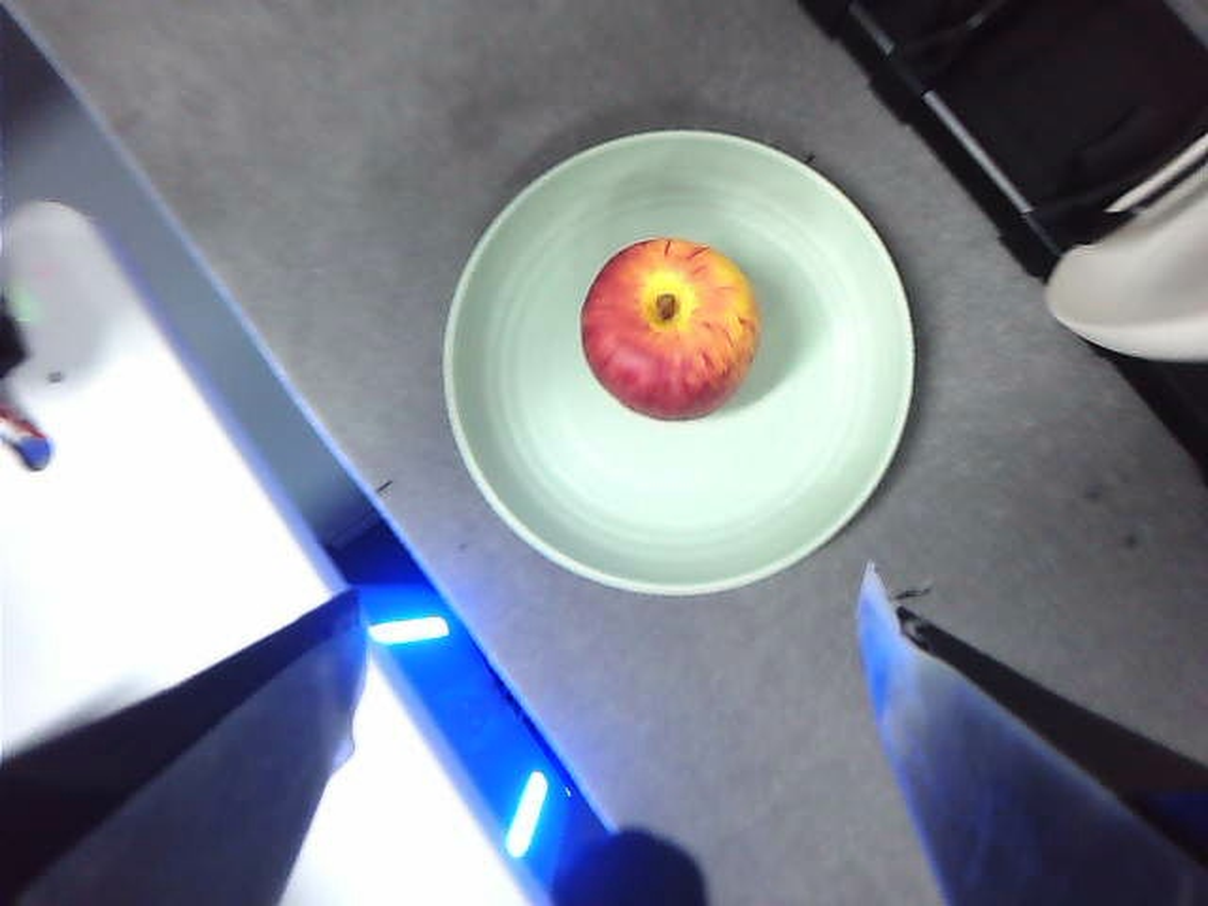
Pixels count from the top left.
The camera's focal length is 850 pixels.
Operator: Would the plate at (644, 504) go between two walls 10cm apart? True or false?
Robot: false
